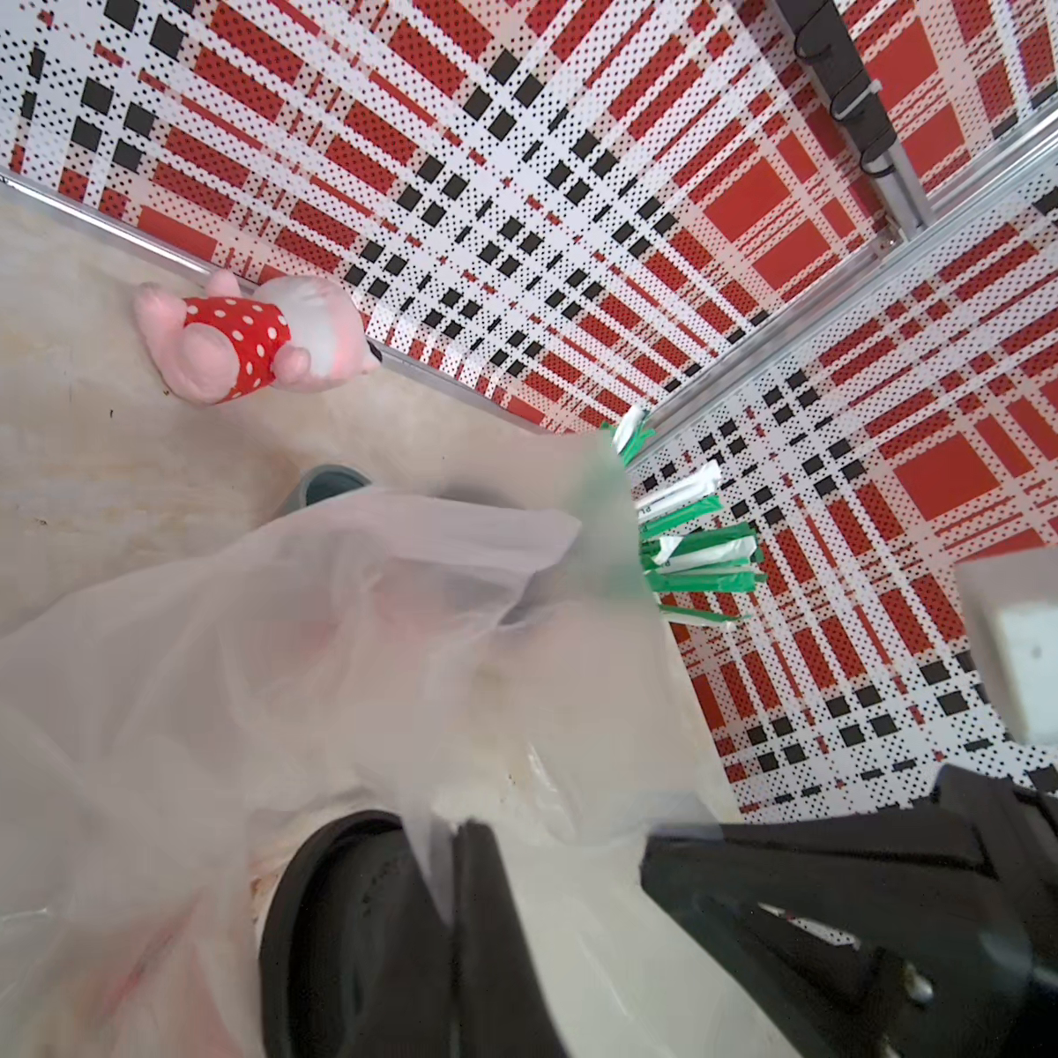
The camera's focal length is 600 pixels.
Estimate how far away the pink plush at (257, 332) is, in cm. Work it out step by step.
True size ≈ 16.6 cm
Opposite edges: (147, 345), (360, 320)
Apparent size = √((360 - 147)² + (345 - 320)²) = 214 px
Distance from the camera = focal length × true size / apparent size = 600 × 16.6 / 214 = 46.5 cm
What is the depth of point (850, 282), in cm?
72.7
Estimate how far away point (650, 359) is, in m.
0.820
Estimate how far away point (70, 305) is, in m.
0.432
